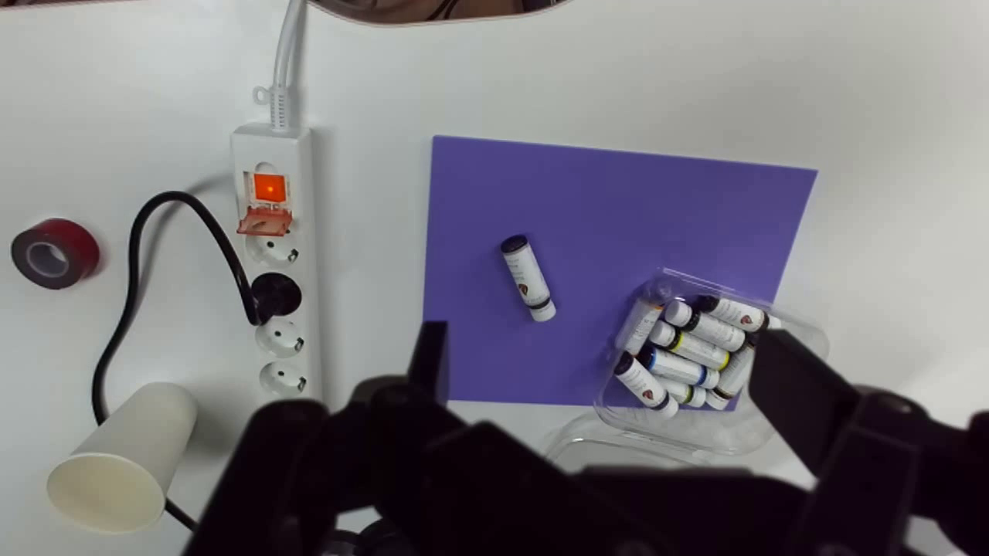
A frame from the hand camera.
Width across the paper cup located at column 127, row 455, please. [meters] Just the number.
0.085

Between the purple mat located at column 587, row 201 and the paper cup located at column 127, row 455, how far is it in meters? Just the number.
0.443

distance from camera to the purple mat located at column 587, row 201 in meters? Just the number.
0.483

